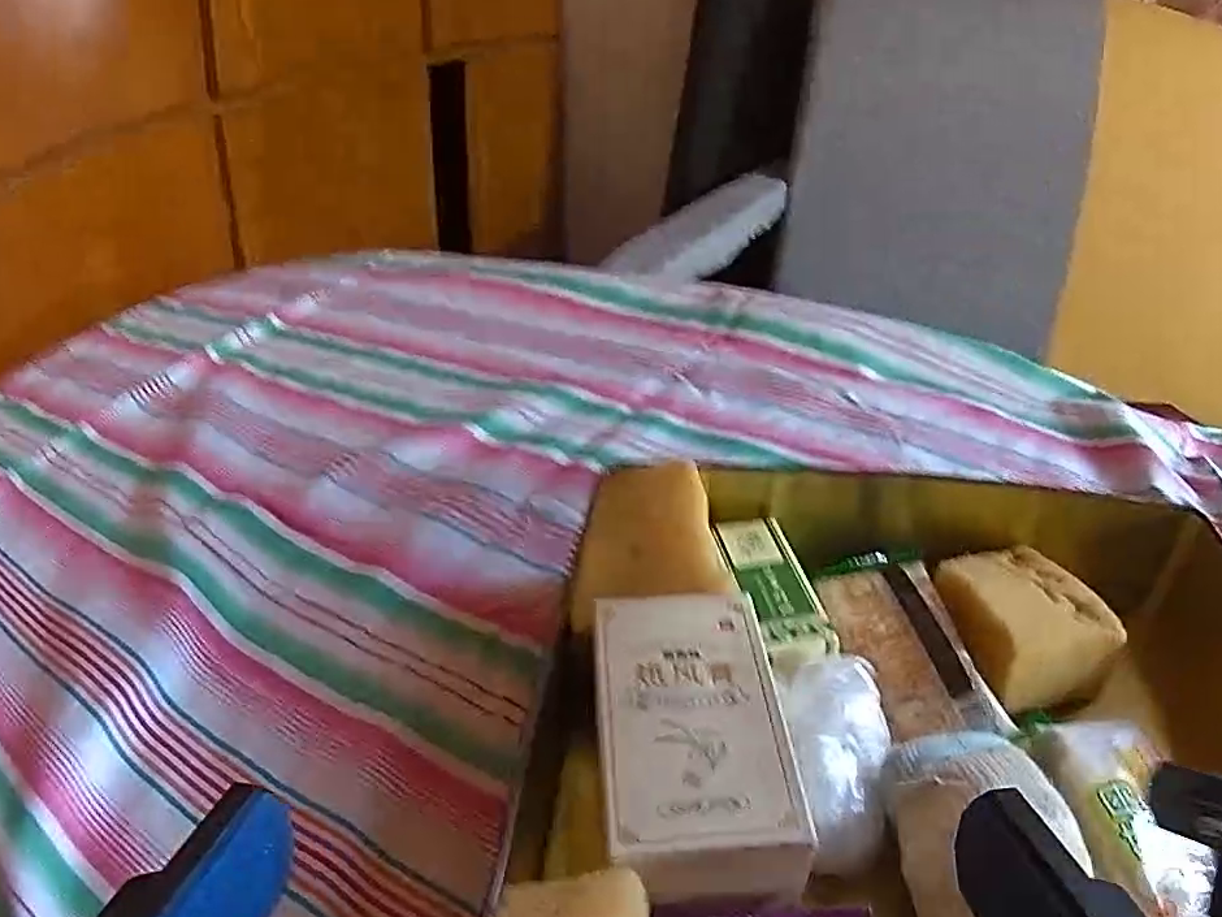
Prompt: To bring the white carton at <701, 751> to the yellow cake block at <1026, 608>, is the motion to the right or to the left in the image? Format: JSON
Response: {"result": "right"}

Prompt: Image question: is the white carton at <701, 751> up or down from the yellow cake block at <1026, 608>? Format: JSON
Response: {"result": "down"}

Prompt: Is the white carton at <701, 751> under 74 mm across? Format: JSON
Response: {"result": true}

